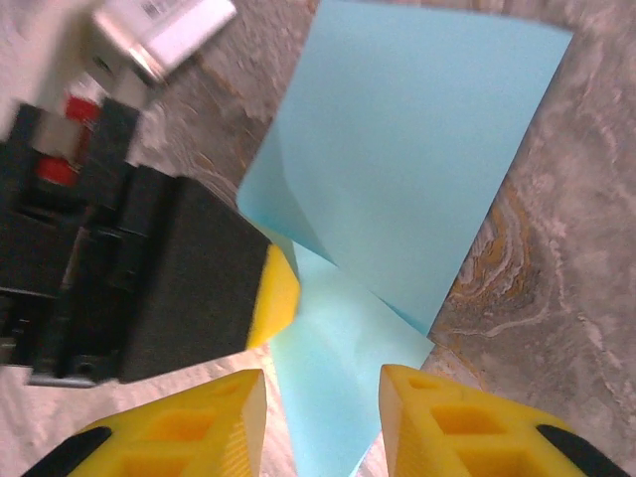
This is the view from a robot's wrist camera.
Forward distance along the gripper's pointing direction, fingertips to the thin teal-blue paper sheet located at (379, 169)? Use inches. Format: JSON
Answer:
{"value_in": 3.0}
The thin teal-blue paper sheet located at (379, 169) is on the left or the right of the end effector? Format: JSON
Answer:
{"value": "right"}
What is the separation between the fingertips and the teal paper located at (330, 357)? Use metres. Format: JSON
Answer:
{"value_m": 0.060}
